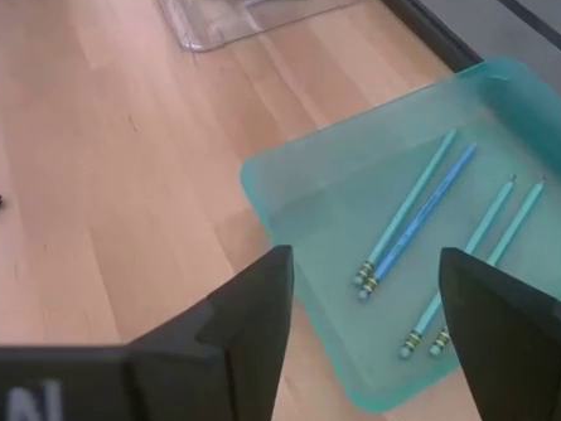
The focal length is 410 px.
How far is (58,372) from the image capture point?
0.036 meters

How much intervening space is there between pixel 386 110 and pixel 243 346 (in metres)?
0.282

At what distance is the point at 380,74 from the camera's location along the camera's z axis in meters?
0.413

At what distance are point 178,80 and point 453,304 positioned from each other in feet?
1.320

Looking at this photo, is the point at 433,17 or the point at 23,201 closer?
the point at 23,201

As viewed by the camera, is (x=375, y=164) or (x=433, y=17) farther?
(x=433, y=17)

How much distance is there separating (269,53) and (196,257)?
0.787 ft

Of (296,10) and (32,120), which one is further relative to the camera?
(296,10)

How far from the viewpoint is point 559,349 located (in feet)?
0.189

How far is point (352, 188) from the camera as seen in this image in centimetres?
34.8

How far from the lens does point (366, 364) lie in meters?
0.278

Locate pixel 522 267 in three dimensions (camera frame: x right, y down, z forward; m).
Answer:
(0.188, 0.045, 0.298)

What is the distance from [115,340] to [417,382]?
0.215m

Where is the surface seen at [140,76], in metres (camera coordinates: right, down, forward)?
(-0.144, -0.140, 0.442)

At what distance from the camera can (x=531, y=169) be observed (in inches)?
13.29

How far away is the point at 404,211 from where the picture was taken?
0.329 m

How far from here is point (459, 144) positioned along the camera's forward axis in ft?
1.177
